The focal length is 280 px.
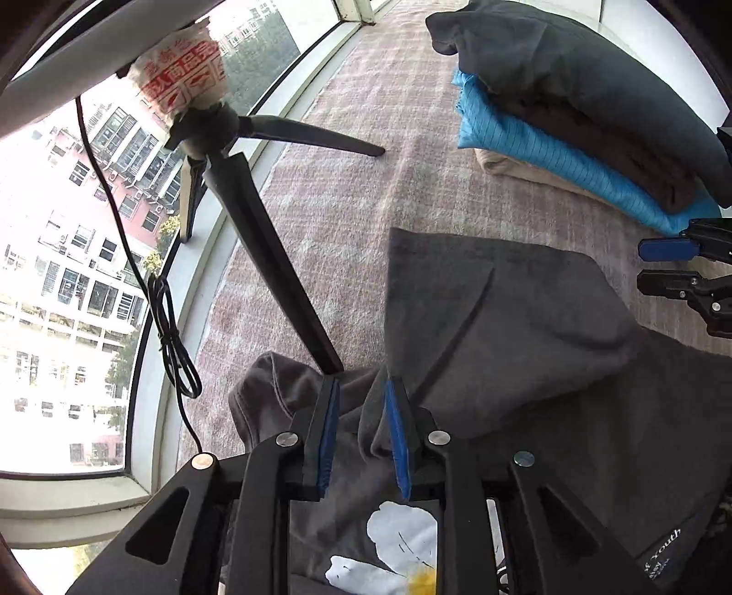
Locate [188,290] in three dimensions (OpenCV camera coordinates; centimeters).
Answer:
(-17.6, -2.1, 24.8)

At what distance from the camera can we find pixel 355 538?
161mm

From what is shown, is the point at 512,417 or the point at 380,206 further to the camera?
the point at 380,206

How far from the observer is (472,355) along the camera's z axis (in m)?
0.17

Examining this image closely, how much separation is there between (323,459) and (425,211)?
21.3cm

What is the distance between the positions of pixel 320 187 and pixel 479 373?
220 millimetres

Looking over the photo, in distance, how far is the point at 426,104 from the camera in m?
0.26

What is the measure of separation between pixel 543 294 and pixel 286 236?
22.7cm

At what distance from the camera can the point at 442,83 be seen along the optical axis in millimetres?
270

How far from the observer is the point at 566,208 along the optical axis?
0.20 metres

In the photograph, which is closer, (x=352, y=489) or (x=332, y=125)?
(x=352, y=489)

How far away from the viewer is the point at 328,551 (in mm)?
162

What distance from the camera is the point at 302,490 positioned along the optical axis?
6.1 cm

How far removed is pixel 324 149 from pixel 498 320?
0.25 metres

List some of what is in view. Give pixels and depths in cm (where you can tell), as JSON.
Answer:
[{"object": "curved window", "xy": [83, 256]}, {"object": "black tripod", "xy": [270, 256]}, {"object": "black cable", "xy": [169, 330]}, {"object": "dark grey T-shirt", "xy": [526, 348], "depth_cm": 16.4}]

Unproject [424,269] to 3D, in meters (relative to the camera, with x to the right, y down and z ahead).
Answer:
(0.047, -0.030, 0.205)

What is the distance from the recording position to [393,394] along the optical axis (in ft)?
0.33

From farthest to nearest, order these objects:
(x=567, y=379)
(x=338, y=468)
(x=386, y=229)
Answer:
(x=386, y=229), (x=338, y=468), (x=567, y=379)
